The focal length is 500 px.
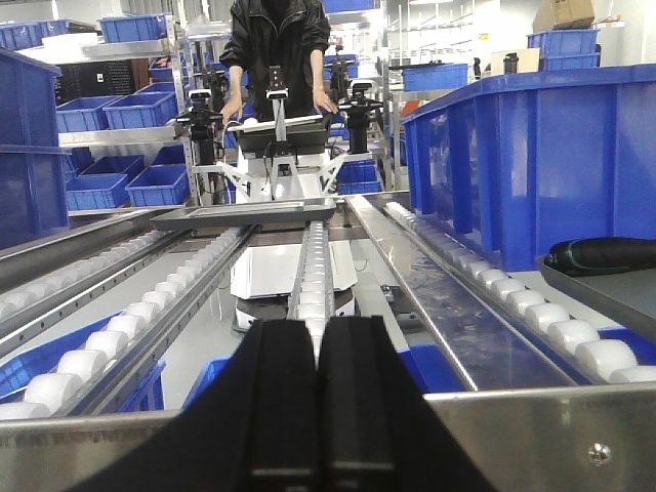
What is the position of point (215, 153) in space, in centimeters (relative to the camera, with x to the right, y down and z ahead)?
(-40.4, -28.2, 199.9)

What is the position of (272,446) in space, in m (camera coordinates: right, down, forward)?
(-0.007, 0.033, 0.076)

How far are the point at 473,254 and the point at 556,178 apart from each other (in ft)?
0.45

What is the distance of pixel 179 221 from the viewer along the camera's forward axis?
93.1 centimetres

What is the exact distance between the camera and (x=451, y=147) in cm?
59.5

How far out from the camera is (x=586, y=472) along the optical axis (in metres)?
0.19

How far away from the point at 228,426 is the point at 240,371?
0.02 metres

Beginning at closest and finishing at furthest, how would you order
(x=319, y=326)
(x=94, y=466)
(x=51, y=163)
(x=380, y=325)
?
1. (x=380, y=325)
2. (x=94, y=466)
3. (x=319, y=326)
4. (x=51, y=163)

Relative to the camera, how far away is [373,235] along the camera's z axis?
0.59m

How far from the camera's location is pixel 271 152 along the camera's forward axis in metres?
2.15

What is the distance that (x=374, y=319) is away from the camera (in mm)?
112

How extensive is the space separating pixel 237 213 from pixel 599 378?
753 millimetres

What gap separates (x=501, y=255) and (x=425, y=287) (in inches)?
4.55

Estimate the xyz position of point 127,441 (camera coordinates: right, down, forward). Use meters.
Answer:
(-0.074, 0.085, 0.196)

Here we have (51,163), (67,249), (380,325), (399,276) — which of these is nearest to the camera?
(380,325)

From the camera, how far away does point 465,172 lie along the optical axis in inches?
22.40

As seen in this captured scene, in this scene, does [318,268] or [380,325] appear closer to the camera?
[380,325]

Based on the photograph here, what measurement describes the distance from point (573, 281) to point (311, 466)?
356 mm

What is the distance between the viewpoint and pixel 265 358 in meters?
0.10

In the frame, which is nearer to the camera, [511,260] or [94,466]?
[94,466]

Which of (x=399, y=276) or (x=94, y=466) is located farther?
(x=399, y=276)

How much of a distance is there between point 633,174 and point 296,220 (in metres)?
0.59

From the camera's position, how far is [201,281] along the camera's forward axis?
0.57m
